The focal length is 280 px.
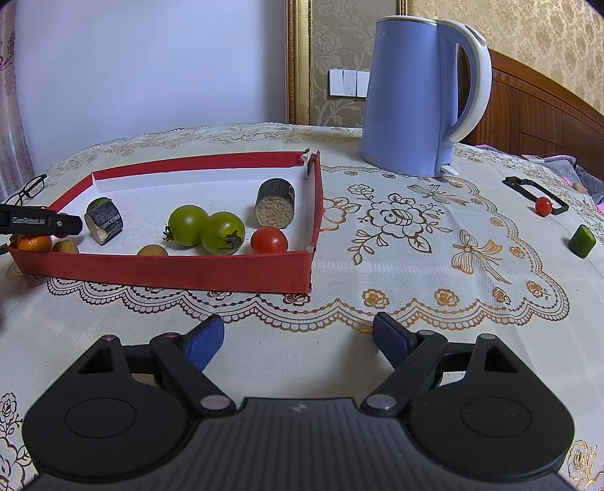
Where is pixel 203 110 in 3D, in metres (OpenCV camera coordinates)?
(-0.326, -0.487, 0.854)

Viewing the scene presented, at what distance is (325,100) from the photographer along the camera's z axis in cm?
79.6

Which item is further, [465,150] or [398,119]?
[465,150]

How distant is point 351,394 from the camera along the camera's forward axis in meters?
0.126

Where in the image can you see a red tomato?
(544, 206)

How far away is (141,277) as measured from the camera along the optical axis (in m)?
0.177

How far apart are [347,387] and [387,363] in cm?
2.7

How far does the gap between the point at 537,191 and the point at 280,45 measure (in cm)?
84.3

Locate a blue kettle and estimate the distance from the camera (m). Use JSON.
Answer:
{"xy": [412, 98], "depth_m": 0.304}

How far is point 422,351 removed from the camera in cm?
7.9

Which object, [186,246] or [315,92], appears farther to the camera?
[315,92]

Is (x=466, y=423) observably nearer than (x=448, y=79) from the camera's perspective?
Yes

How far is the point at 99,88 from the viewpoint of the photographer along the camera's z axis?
732mm

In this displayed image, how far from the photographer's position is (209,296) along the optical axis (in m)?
0.182

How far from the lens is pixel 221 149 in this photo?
1.476ft

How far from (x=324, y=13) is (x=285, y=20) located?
0.394ft

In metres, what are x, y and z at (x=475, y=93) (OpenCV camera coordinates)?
(0.210, -0.187, 0.246)

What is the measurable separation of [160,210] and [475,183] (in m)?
0.422

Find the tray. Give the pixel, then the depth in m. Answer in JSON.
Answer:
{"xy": [170, 266], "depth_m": 0.169}

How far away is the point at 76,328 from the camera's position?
15.1cm
